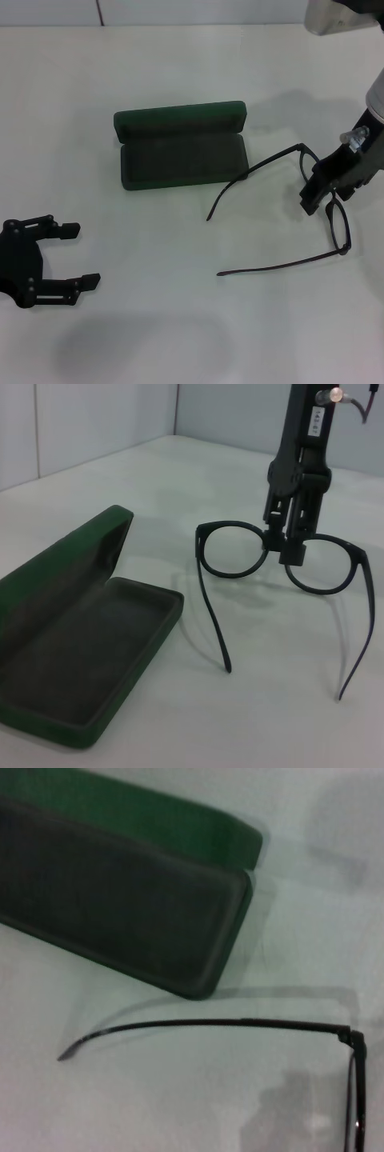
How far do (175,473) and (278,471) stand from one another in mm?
337

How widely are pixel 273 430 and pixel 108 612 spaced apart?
61.1 centimetres

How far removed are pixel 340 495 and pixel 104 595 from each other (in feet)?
1.491

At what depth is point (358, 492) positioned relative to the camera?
2.404ft

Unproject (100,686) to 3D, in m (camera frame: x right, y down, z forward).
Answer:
(-0.055, 0.067, 0.294)

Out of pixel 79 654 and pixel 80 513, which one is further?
pixel 80 513

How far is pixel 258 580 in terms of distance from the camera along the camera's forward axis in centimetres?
45.3

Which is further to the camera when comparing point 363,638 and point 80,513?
point 80,513

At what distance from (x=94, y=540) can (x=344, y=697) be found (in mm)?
192

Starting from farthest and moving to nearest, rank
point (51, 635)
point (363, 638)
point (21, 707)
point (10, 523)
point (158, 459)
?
1. point (158, 459)
2. point (10, 523)
3. point (363, 638)
4. point (51, 635)
5. point (21, 707)

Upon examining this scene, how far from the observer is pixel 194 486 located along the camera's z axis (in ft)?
2.218

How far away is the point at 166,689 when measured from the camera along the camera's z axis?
309mm

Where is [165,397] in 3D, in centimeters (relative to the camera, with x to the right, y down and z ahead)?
(-4.6, -31.9, 87.3)

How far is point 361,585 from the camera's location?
0.465 meters

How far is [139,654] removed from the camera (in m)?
0.324

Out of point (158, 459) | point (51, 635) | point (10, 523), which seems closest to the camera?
point (51, 635)

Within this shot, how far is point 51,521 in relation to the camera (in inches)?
20.29

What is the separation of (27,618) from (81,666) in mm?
54

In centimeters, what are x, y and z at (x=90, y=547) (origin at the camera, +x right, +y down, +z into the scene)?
(-6.4, -1.8, 30.9)

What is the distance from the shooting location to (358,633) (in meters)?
0.391

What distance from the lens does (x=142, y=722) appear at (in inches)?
11.11

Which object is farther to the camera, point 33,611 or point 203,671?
point 203,671

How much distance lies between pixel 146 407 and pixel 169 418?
98 millimetres
